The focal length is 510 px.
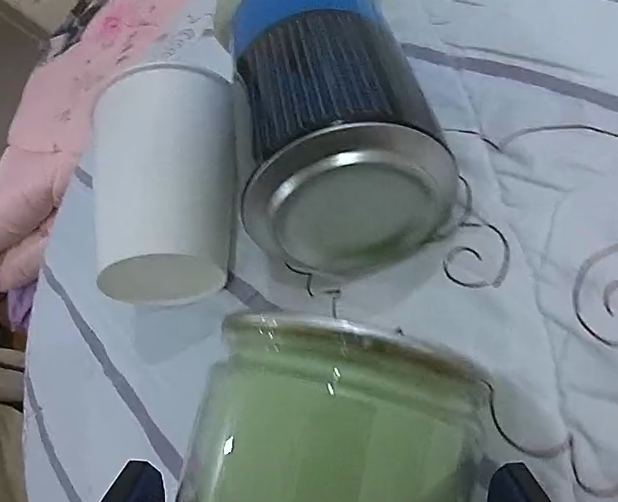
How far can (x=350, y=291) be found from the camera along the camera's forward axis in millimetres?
169

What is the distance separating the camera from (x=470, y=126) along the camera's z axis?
0.17 meters

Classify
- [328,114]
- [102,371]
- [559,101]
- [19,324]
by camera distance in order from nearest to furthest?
[328,114], [559,101], [102,371], [19,324]

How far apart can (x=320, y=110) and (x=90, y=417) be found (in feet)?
0.58

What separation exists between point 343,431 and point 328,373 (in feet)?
0.04

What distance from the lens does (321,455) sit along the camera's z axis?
8.5 cm

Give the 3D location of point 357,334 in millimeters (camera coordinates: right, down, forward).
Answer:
(9, 15, 92)

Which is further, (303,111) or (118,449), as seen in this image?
(118,449)

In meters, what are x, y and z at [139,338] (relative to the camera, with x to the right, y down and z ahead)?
(-0.077, 0.038, 0.221)

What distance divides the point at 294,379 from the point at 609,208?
0.346 ft

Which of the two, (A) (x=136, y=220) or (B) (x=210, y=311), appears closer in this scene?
(A) (x=136, y=220)

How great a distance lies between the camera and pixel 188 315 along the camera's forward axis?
209 mm

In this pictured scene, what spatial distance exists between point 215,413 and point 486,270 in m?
0.09

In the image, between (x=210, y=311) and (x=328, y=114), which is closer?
(x=328, y=114)

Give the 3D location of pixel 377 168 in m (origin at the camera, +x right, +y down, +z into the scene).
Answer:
(0.018, -0.022, 0.134)

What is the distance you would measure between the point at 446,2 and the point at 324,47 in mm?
103

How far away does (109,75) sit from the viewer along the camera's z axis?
2.884 ft

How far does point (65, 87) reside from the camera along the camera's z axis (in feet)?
3.35

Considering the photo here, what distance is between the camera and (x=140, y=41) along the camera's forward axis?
2.864ft

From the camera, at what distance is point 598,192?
0.14 m

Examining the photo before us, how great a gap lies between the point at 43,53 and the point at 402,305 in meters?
1.56

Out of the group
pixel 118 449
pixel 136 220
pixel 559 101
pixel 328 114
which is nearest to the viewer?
pixel 328 114

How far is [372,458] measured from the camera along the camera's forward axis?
0.280 feet
